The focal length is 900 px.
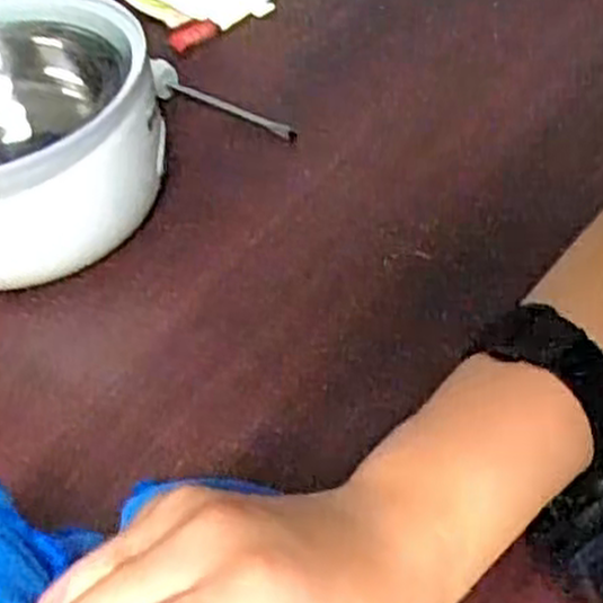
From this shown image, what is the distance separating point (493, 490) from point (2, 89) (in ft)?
1.207

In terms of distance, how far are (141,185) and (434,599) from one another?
0.952 feet

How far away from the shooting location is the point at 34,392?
0.427m

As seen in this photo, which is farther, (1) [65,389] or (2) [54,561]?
(1) [65,389]

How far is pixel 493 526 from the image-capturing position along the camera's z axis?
276mm

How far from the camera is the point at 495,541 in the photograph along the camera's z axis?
274mm

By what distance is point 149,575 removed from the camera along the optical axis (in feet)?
0.724

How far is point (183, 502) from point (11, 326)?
24.4 centimetres

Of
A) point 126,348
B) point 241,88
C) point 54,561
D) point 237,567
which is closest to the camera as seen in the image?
point 237,567

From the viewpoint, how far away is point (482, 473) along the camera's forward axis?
0.926 feet

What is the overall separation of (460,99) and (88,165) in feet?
1.230

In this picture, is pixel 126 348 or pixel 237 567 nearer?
pixel 237 567

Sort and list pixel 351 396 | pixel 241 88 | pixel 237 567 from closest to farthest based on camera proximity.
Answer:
pixel 237 567
pixel 351 396
pixel 241 88

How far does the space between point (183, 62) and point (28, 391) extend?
0.901 ft

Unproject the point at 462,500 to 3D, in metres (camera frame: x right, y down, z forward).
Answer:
(0.051, 0.063, 0.277)

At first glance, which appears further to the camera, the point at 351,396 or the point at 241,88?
the point at 241,88

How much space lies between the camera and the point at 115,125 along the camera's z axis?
446 mm

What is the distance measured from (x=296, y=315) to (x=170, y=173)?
136 mm

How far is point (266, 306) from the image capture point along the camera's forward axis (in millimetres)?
451

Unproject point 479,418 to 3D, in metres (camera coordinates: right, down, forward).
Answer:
(0.059, 0.039, 0.292)

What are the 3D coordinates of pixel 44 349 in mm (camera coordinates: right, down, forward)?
(-126, 24, 442)

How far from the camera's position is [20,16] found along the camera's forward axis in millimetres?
509

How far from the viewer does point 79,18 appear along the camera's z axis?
0.499 meters
